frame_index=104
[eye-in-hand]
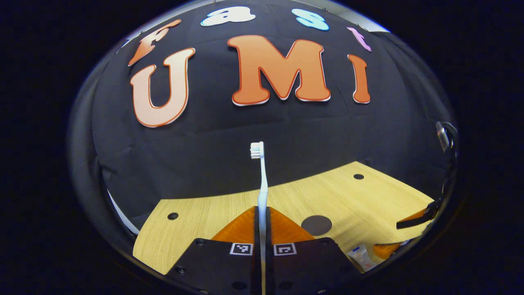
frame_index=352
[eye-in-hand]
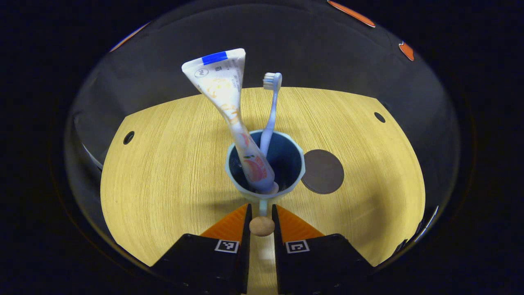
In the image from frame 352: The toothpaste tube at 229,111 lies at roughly 0.087m from the camera.
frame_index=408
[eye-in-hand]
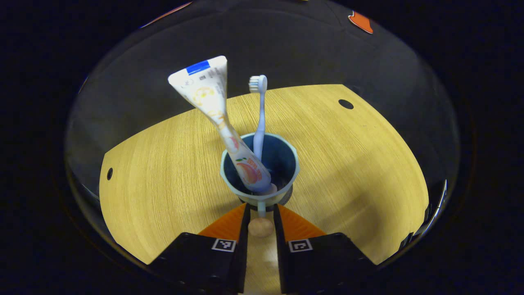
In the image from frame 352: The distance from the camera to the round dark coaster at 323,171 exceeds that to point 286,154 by 0.080m.
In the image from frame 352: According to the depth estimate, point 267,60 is 0.253m from the camera.
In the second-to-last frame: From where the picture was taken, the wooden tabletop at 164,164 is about 0.241m away.
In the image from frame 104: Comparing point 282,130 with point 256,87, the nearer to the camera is point 256,87.
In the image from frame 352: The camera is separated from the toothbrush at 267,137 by 0.142m.
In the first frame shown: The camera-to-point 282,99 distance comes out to 0.478m.
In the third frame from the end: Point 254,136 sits 0.527m from the camera.
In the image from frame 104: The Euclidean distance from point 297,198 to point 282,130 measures 0.324m.
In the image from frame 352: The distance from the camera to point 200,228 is 0.179m.
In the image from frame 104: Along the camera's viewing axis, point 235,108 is 0.463m out.
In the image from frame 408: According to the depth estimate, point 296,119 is 0.333m from the camera.
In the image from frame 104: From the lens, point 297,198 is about 0.480m away.
